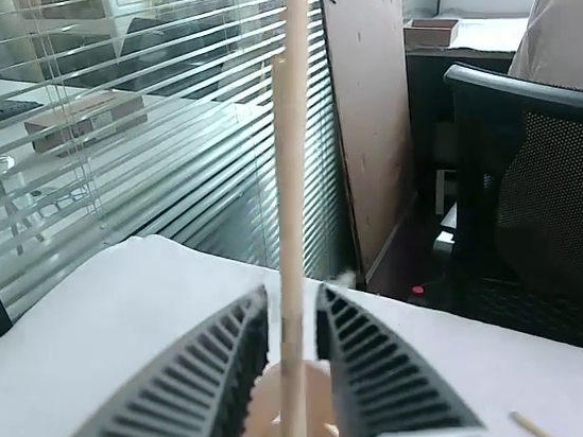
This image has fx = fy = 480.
The camera depth at the point at (x=172, y=77) is 62.7 centimetres.
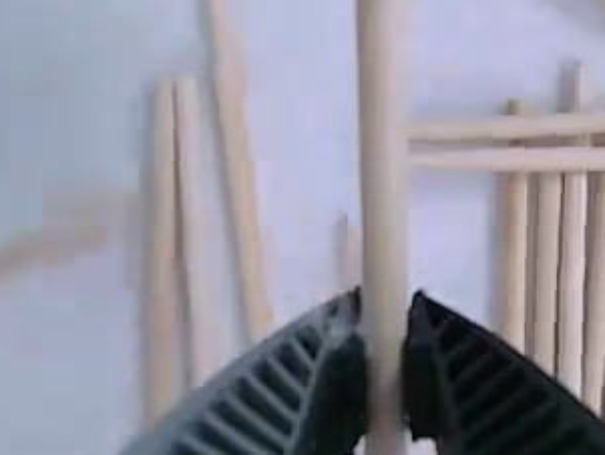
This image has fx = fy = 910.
The camera depth at the point at (x=71, y=139) is 21.5 centimetres.
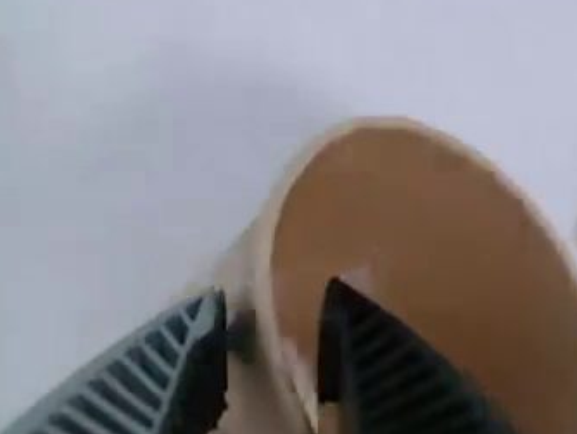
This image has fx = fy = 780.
The camera depth at the point at (x=508, y=49) is 17.8 centimetres.
